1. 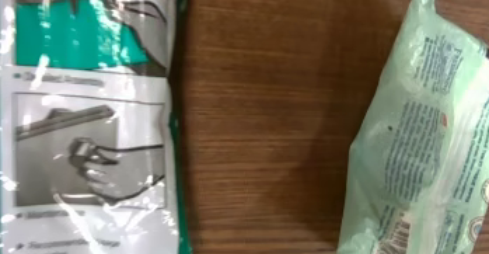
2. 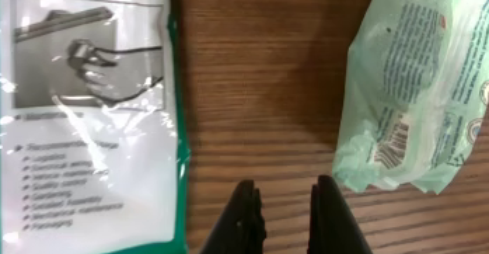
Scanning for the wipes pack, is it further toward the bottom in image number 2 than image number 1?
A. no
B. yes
A
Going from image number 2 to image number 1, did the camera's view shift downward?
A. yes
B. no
B
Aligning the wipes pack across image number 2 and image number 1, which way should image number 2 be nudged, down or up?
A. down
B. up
A
